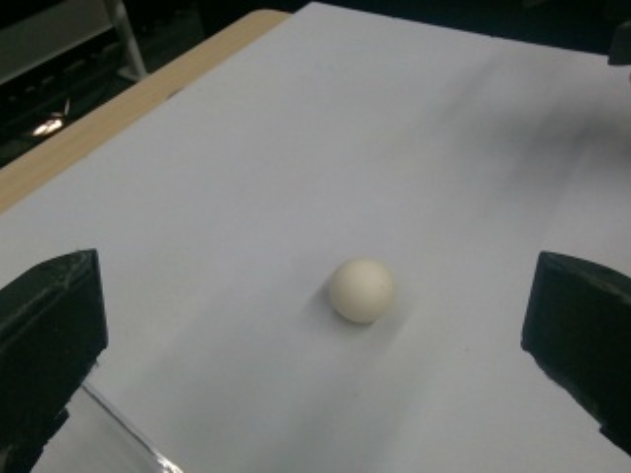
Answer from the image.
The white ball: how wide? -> 3.6 centimeters
